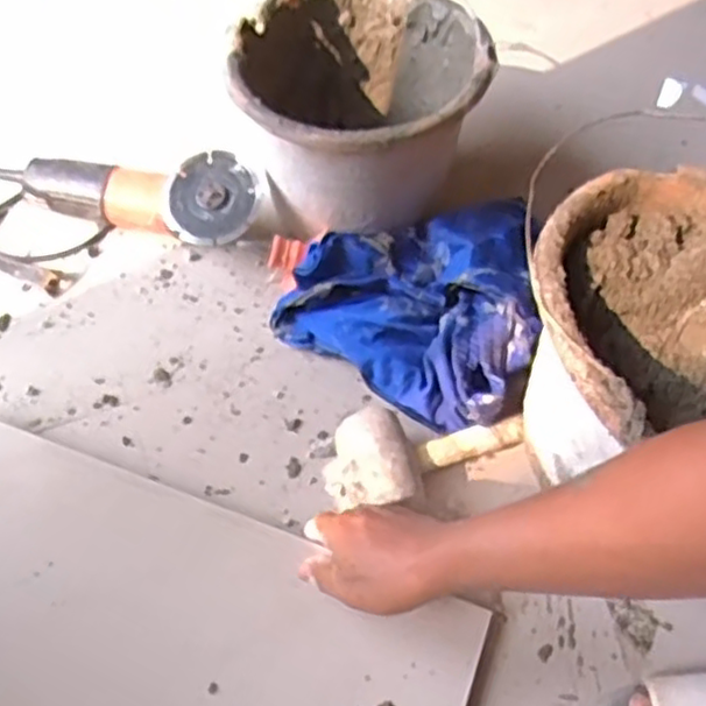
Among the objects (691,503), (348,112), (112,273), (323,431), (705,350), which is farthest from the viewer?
(348,112)

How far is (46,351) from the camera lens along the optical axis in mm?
745

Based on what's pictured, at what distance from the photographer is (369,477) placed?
1.977 feet

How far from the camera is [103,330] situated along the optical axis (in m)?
0.763

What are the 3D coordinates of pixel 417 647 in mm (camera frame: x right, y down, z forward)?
(45, 205, 549)

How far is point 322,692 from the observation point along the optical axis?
53.5 cm

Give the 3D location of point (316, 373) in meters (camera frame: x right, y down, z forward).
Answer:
(-0.035, 0.019, 0.734)

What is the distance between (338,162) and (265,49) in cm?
19.3

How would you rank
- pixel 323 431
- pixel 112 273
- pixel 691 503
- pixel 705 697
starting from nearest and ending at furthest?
pixel 691 503 < pixel 705 697 < pixel 323 431 < pixel 112 273

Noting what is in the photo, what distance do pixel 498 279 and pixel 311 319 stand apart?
174mm

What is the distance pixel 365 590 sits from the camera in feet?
1.606

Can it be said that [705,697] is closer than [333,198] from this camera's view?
Yes

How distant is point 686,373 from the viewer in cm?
56.0

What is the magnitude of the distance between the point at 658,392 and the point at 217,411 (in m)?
0.375

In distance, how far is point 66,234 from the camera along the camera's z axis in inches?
33.29

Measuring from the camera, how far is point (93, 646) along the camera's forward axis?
0.557 m

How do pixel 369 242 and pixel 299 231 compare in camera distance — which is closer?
pixel 369 242

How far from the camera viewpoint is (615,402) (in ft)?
1.479

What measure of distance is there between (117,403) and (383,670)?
0.338 metres

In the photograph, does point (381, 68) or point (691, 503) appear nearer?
point (691, 503)

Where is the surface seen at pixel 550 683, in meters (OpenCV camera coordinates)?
(0.141, 0.235, 0.561)

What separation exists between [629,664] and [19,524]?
1.539ft

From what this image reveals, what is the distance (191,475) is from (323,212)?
0.948 ft
